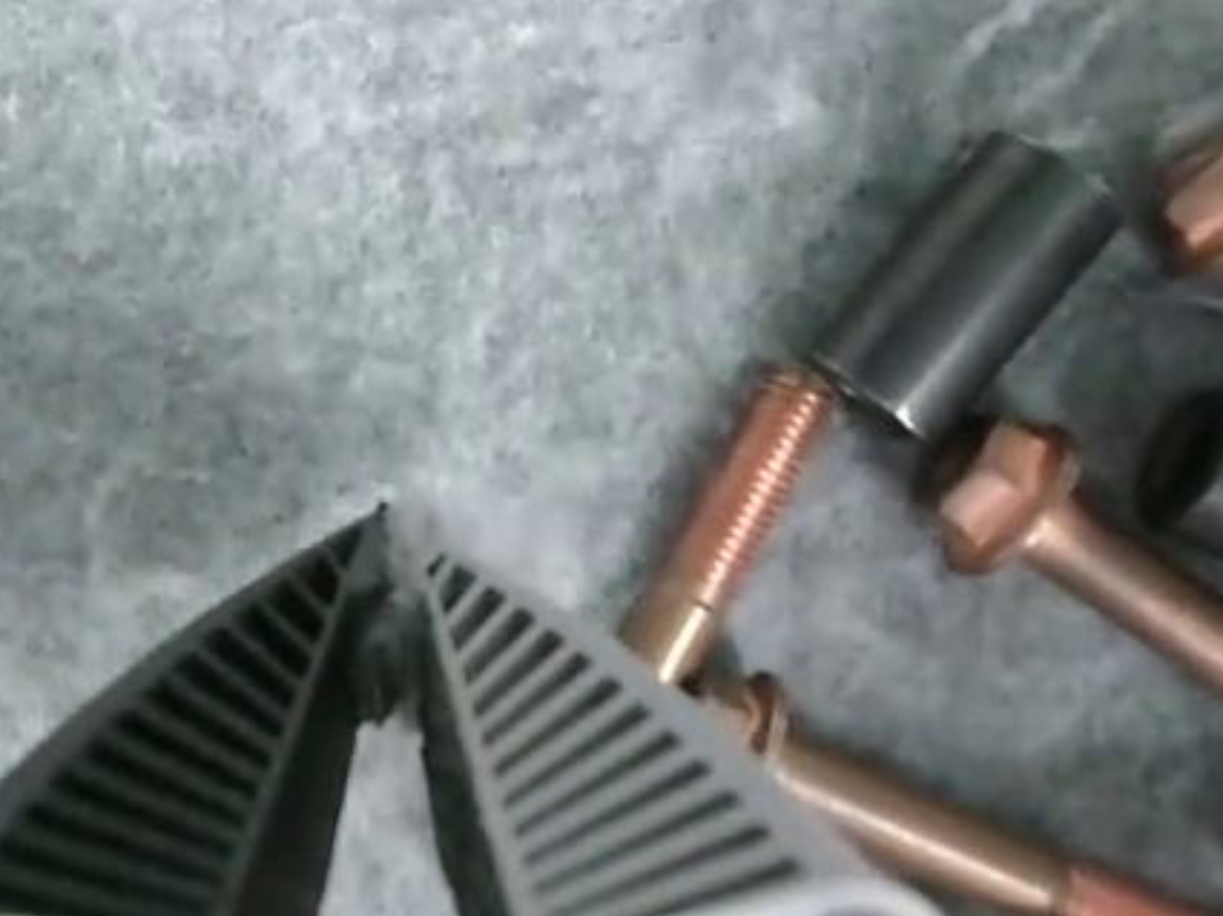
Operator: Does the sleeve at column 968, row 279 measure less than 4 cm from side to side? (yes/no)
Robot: yes
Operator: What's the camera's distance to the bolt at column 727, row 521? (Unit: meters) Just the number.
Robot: 0.15
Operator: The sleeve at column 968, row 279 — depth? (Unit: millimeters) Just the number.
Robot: 141
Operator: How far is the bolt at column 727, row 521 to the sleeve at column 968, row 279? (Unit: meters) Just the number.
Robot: 0.04
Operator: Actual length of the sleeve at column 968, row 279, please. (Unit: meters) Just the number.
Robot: 0.03
